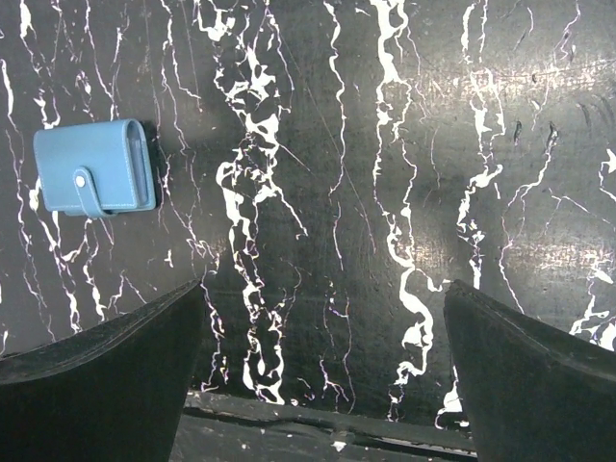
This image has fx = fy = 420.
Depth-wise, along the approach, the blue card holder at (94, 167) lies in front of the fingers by 19 cm.
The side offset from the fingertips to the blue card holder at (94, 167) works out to 19 cm left.
